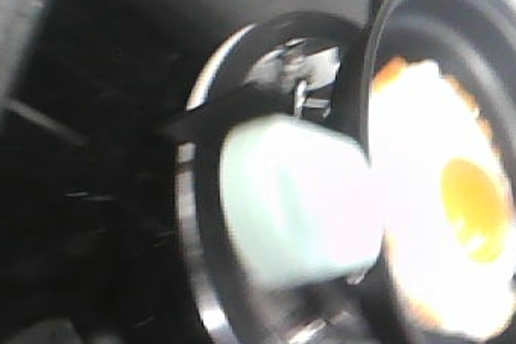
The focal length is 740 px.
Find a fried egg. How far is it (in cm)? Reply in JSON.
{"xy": [453, 235], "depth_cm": 26.1}
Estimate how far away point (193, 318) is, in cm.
25.7
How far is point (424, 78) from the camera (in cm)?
26.7
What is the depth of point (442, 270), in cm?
25.5
